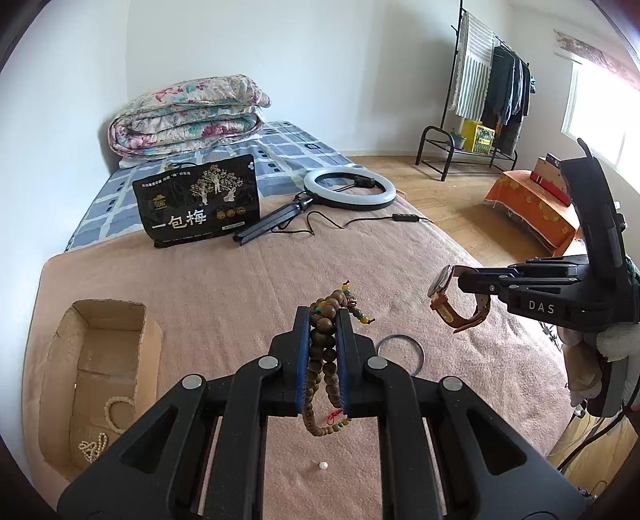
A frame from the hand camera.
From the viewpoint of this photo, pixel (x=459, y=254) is 19 in away.
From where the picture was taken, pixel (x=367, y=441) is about 9 in away.
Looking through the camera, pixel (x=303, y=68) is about 50 in away.
